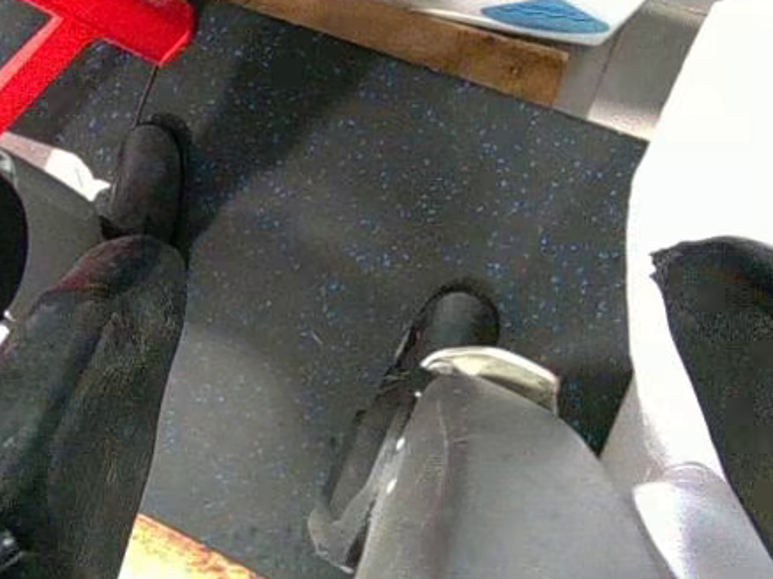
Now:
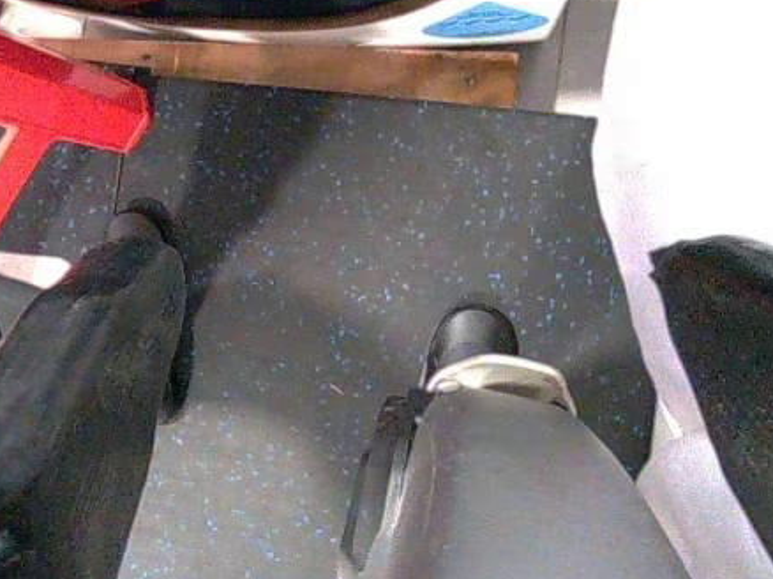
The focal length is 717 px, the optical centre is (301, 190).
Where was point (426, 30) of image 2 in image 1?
[484, 11]
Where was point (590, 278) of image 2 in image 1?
[584, 288]
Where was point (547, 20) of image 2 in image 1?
[608, 28]
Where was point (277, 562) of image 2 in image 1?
[224, 485]
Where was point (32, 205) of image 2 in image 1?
[58, 97]
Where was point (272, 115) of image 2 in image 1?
[313, 61]
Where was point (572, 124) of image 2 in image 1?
[606, 137]
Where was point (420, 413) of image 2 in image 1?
[421, 389]
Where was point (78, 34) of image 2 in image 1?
out of view
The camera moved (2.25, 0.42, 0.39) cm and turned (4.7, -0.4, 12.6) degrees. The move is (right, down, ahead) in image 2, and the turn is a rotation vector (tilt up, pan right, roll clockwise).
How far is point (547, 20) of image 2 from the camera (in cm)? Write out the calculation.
Match in image 1: (608, 28)
Lens distortion: small
Corrected for the turn = (608, 28) rotated by (-4.7, 0.4, -12.6) degrees = (572, 26)
Shift in x = 572 - 547 = 25 px
Pixels from centre = 572 - 301 = 271 px
Depth = (focal length · move right - pixels from centre · move ahead) / shift = (717 · 2.25 - 271 · 0.39) / 25 = (1613.25 - 105.69) / 25 = 1507.56 / 25 = 60.3 cm
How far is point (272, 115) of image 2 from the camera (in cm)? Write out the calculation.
Match in image 1: (313, 61)
Lens distortion: small
Corrected for the turn = (313, 61) rotated by (-4.7, 0.4, -12.6) degrees = (296, 120)
Shift in x = 296 - 272 = 24 px
Pixels from centre = 296 - 301 = -5 px
Depth = (focal length · move right - pixels from centre · move ahead) / shift = (717 · 2.25 - (-5) · 0.39) / 24 = (1613.25 - (-1.95)) / 24 = 1615.2 / 24 = 67.3 cm
